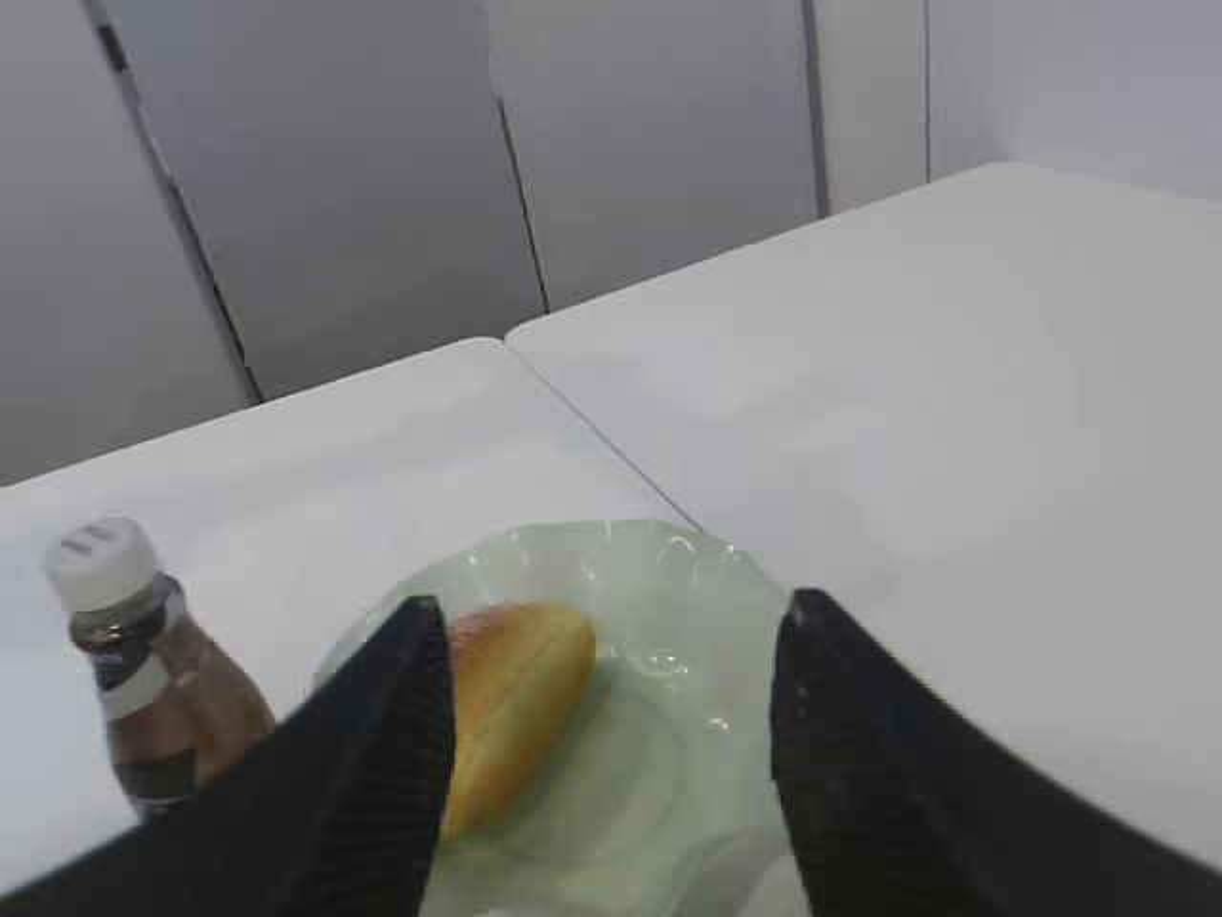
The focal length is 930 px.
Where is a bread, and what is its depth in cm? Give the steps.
Pixel: (520, 658)
Edge pixels: (517, 795), (523, 604)
Apparent size = √((523 - 517)² + (795 - 604)²) = 191 px
Actual size ≈ 8.0 cm
Distance = focal length · actual size / apparent size = 930 · 8.0 / 191 = 39.0 cm
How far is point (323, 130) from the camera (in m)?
1.12
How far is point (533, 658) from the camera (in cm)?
39.8
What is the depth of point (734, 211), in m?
1.36
